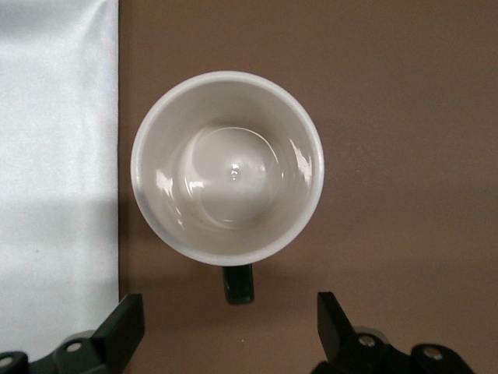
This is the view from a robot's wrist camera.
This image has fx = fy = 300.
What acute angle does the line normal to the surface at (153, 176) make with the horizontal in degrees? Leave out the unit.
0
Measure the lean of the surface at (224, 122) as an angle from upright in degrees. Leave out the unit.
16
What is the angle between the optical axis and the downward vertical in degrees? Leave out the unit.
1
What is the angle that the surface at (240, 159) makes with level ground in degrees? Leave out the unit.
3
